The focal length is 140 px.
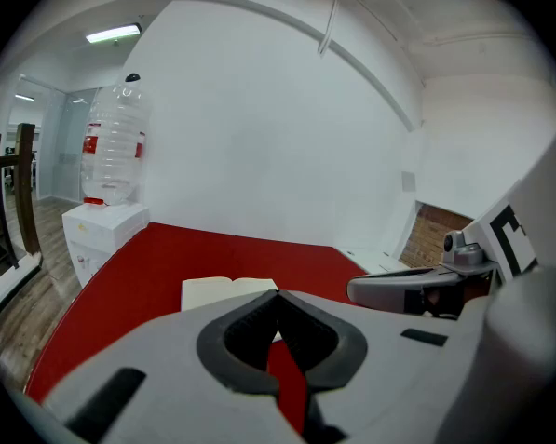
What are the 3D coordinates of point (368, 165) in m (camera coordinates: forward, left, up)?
(0.935, -0.696, 0.439)

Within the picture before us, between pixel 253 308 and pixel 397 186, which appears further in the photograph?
pixel 397 186

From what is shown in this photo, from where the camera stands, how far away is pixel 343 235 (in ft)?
3.475

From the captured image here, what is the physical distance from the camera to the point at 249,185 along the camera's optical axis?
70.0cm

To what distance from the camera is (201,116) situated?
512 mm

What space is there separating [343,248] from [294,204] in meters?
0.608

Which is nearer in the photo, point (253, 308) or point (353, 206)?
point (253, 308)

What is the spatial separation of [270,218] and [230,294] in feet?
1.655

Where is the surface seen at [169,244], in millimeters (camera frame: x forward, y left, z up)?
(479, 440, -90)

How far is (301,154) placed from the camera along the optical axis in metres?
0.738

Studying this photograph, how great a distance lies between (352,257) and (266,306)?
1.059 metres

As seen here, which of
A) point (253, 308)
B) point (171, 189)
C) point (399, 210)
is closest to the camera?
point (253, 308)

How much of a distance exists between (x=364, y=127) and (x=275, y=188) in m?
0.830

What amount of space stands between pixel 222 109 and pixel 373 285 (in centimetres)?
80.6

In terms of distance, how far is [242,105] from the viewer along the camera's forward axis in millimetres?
555

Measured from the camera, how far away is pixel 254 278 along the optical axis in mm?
461

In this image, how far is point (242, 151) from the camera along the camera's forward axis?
2.076ft

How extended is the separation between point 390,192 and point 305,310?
1.555 m

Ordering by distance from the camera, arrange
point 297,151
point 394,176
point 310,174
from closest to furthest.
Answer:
point 297,151 < point 310,174 < point 394,176

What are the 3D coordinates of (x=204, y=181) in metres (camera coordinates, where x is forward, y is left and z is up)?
(0.618, 0.354, 0.194)

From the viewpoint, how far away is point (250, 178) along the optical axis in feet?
2.269

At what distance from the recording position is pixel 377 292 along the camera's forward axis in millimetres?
97
